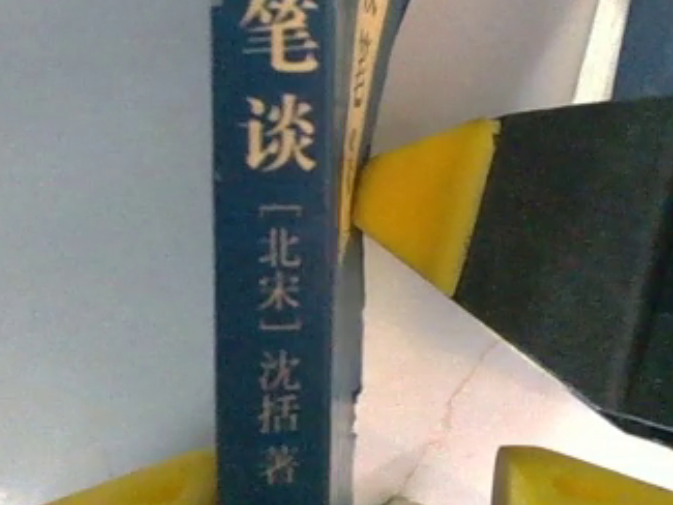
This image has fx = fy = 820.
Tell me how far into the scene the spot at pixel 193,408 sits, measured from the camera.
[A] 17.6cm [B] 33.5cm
A
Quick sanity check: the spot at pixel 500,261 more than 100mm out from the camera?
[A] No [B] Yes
B
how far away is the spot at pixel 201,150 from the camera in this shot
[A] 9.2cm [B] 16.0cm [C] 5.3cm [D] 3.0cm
B
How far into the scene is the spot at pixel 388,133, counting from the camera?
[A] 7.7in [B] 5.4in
A
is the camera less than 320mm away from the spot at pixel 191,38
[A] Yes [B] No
A
